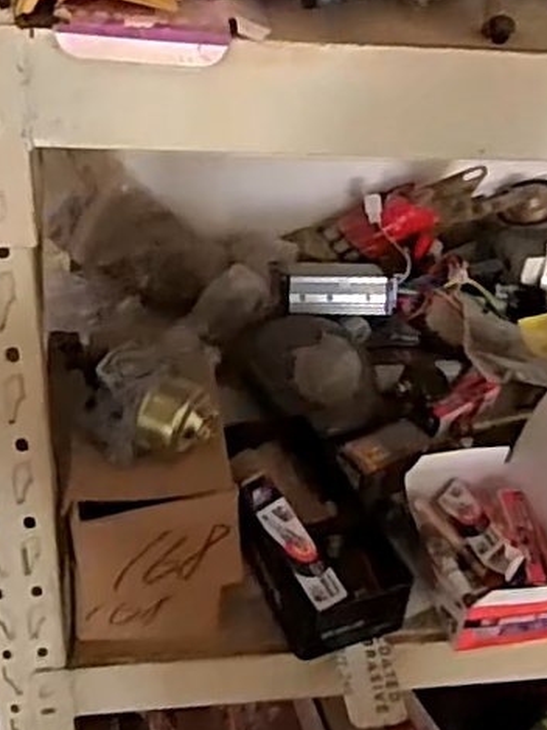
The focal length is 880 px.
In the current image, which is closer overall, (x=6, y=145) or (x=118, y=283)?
(x=6, y=145)

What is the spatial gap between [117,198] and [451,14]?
592mm

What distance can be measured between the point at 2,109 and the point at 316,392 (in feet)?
1.485

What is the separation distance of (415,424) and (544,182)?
0.391 m

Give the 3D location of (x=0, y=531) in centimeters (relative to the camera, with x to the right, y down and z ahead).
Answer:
(-15.5, 9.4, 50.9)

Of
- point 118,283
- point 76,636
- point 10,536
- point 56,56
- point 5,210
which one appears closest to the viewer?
point 56,56

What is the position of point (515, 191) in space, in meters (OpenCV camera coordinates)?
(0.276, -0.198, 0.990)

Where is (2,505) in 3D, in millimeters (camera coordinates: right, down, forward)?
(-151, 77, 496)

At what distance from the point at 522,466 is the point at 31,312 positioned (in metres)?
0.420

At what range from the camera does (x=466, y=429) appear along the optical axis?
79.6 centimetres

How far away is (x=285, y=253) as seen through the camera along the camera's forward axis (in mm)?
914

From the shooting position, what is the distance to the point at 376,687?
604mm

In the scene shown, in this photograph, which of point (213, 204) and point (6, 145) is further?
point (213, 204)

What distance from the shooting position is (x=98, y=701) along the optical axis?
2.029ft

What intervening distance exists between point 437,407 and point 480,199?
0.999ft

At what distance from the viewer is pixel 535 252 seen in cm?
92.5

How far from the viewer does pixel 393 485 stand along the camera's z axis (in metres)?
0.703

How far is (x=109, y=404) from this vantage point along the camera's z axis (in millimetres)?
522

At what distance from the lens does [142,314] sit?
2.946 feet

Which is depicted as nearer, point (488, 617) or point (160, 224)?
point (488, 617)

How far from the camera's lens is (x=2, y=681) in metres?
0.597

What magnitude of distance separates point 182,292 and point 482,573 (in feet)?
1.415

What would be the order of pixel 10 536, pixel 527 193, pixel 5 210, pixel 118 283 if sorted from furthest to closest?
pixel 527 193, pixel 118 283, pixel 10 536, pixel 5 210
